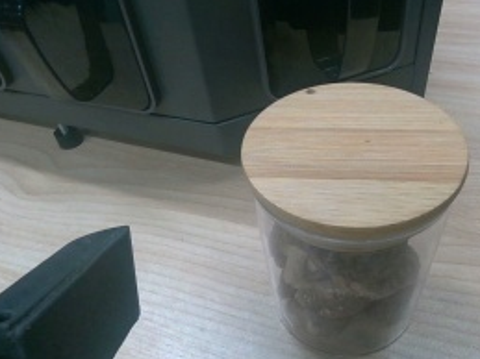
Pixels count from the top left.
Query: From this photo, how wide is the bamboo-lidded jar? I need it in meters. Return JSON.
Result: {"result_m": 0.05}
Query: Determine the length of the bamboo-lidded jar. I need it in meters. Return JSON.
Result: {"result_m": 0.09}
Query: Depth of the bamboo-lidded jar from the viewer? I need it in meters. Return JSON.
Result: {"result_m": 0.11}
